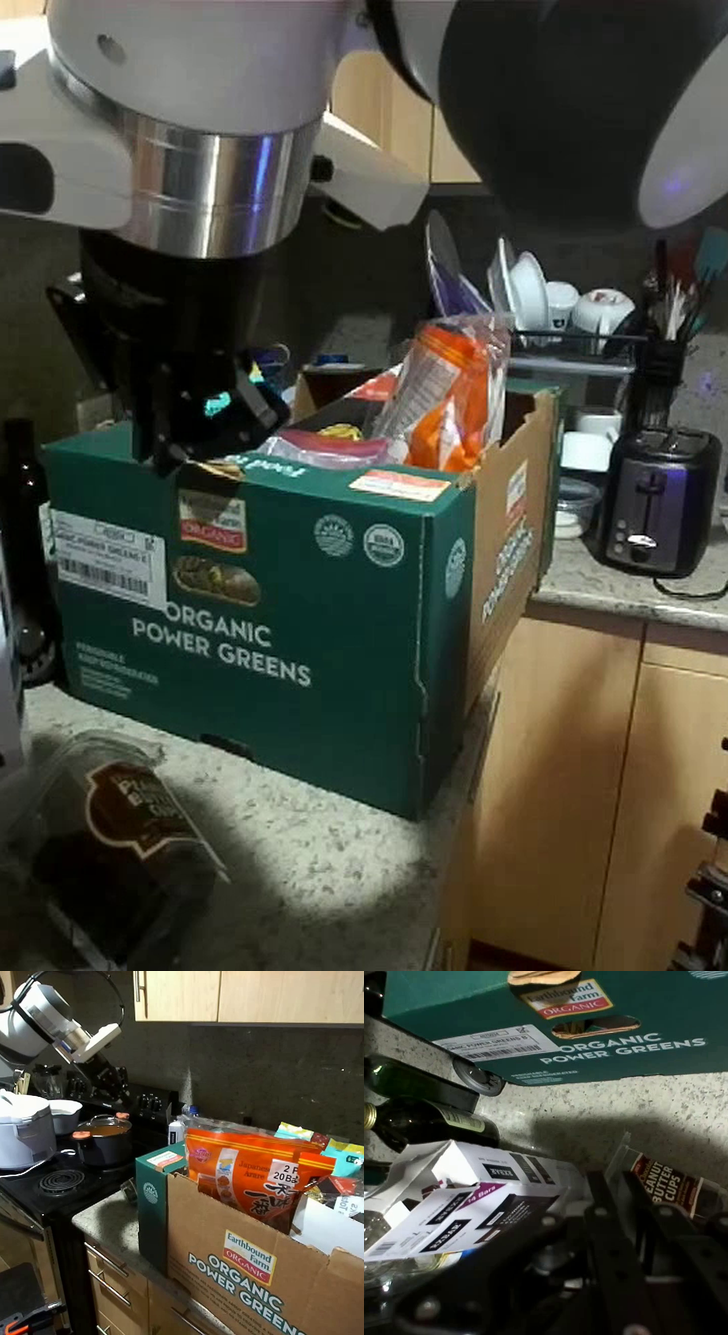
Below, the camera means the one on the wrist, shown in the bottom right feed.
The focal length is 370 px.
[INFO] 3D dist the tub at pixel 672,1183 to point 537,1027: 9 in
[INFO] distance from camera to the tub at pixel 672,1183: 17 in
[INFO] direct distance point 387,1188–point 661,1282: 13 in
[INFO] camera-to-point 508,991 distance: 13 in
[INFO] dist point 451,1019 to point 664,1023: 8 in
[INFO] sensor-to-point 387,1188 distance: 14 in
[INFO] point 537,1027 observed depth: 15 in
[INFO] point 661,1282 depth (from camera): 4 in
